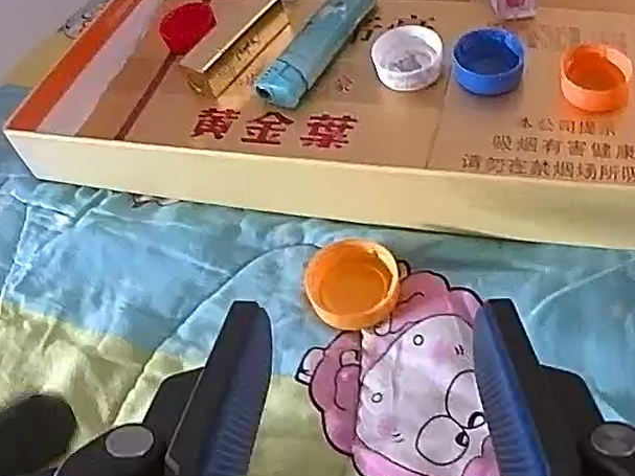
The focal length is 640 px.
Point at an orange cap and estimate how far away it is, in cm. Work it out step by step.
Position in the image: (352, 281)
Edge pixels: (303, 285), (400, 285)
Apparent span = 400 − 303 = 97 px
True span ≈ 3.2 cm
Distance from the camera = focal length × true span / apparent span = 640 × 3.2 / 97 = 21.1 cm
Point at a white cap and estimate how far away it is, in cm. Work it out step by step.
Position in the image: (410, 50)
Edge pixels: (371, 58), (443, 58)
Apparent span = 443 − 371 = 72 px
True span ≈ 3.1 cm
Distance from the camera = focal length × true span / apparent span = 640 × 3.1 / 72 = 27.6 cm
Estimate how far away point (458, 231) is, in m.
0.22
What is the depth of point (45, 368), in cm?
20.7
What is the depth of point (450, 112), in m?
0.27
